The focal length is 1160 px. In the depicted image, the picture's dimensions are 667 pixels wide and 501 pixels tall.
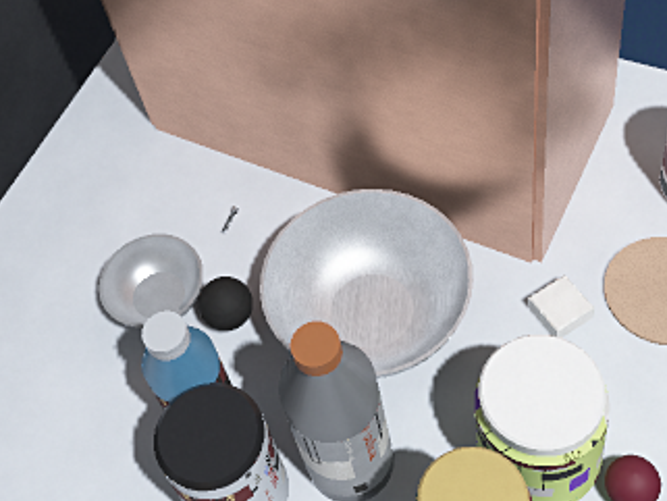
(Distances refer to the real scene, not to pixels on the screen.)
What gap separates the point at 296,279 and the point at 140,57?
22.6 centimetres

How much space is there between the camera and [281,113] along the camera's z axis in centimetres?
91.6

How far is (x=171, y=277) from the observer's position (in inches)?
37.70

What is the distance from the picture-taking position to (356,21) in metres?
0.77

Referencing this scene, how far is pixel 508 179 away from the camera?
0.84 m

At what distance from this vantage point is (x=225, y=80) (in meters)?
0.92

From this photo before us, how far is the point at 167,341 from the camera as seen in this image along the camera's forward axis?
2.532ft

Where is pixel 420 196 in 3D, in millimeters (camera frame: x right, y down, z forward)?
(69, -43, 922)

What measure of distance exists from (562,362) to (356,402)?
0.14m

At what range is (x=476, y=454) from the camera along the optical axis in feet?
2.31

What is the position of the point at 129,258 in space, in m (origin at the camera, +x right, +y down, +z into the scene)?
(-0.167, 0.007, 0.954)

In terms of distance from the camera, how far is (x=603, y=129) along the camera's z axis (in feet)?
3.23

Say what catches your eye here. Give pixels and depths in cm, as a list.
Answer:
- ball (632,483): 79.3 cm
- block (562,306): 88.5 cm
